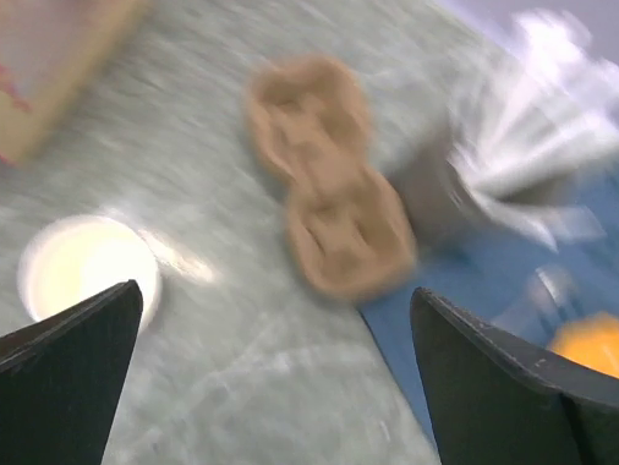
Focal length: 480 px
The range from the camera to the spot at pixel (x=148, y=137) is 18 inches.
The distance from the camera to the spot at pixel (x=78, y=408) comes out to 4 inches.
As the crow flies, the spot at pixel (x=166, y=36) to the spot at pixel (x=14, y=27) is 8 inches.
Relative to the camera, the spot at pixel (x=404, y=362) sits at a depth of 19 inches.
